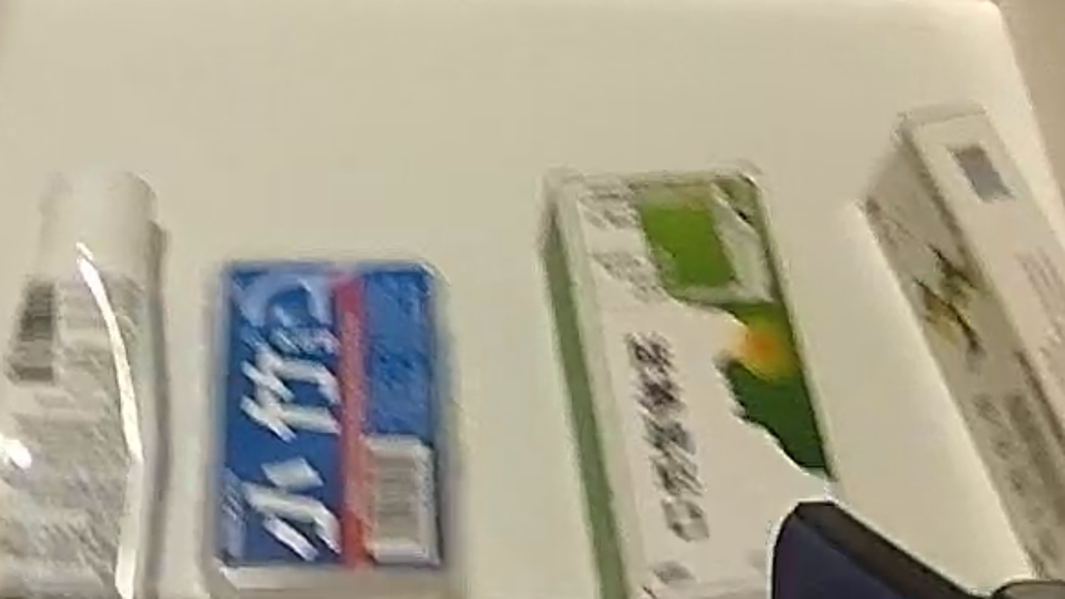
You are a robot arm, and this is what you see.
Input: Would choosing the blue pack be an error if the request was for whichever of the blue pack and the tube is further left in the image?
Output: yes
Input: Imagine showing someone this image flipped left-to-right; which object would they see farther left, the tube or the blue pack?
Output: the blue pack
